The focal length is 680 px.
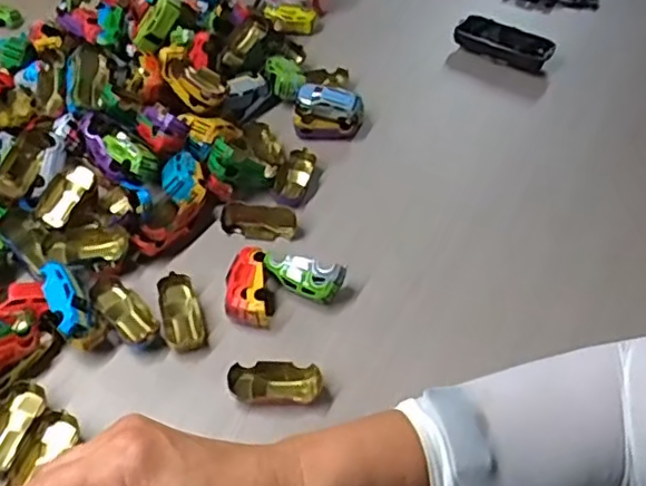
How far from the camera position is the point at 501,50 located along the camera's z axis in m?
0.732

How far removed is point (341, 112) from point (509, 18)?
25.6 centimetres

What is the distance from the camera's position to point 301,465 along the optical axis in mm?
325

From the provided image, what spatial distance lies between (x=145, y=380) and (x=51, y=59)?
359 millimetres

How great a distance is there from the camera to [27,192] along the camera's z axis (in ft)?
1.875

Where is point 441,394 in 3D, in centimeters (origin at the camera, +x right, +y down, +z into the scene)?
(6.5, 8.2, 37.4)

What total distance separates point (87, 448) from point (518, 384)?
237mm

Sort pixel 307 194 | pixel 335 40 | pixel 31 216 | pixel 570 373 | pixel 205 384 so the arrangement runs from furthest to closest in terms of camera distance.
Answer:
pixel 335 40 → pixel 307 194 → pixel 31 216 → pixel 205 384 → pixel 570 373

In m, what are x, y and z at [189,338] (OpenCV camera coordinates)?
(-0.100, 0.071, 0.504)

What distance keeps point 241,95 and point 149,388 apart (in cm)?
31.9

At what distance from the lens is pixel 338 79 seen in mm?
728

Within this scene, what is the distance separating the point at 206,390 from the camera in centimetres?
47.3

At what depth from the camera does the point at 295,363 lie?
482 mm

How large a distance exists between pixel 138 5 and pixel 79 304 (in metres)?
0.357

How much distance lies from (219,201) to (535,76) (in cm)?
37.1

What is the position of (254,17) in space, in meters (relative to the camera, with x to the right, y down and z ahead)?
(-0.074, -0.242, 0.721)

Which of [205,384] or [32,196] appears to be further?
[32,196]

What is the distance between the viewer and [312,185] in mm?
626

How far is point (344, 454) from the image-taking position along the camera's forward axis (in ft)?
1.093

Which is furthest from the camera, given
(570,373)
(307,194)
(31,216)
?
(307,194)

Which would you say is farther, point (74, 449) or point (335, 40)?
point (335, 40)

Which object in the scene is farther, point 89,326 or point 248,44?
point 248,44

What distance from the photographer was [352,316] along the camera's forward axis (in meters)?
0.546
